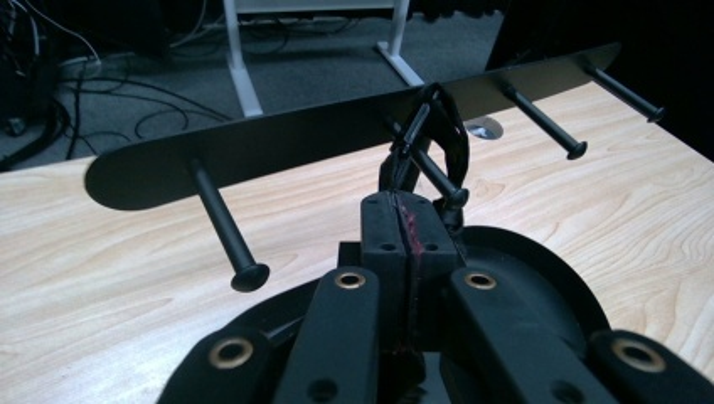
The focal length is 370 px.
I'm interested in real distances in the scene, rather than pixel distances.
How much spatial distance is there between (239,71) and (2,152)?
825mm

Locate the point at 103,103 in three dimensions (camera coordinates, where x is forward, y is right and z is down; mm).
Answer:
(1344, -941, -367)

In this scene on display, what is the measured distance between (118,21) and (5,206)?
4.322ft

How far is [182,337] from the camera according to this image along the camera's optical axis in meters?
0.25

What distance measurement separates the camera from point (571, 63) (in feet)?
0.57

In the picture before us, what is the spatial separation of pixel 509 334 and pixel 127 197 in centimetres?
9.7

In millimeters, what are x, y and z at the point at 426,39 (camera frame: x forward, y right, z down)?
(1927, 367, -862)

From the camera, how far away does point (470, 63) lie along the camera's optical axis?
182.1 centimetres

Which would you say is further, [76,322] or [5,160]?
[5,160]

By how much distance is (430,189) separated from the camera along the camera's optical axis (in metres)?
0.37

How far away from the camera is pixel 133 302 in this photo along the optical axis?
0.864 ft

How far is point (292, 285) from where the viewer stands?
11.27 inches

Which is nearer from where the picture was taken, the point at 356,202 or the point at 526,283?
the point at 526,283

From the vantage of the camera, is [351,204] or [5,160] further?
[5,160]

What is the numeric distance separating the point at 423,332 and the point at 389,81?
166.7 cm

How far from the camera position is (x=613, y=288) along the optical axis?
31.8 cm

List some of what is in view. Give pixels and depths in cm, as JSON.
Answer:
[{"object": "rack", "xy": [337, 140], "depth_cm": 12.4}]

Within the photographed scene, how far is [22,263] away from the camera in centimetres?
27.2
